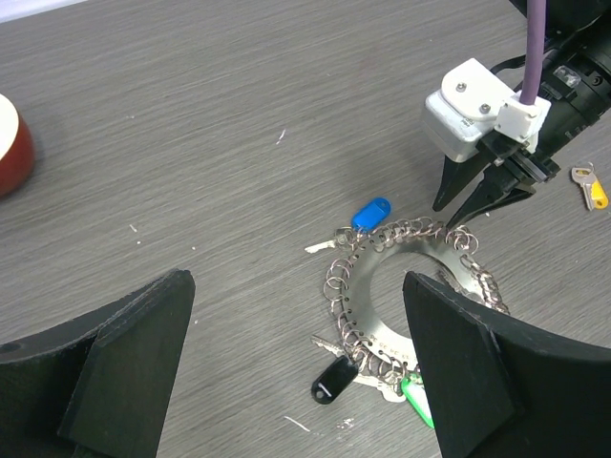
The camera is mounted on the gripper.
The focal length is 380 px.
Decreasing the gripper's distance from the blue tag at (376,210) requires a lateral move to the right.
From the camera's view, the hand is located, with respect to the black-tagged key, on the left.
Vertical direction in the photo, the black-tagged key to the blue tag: up.
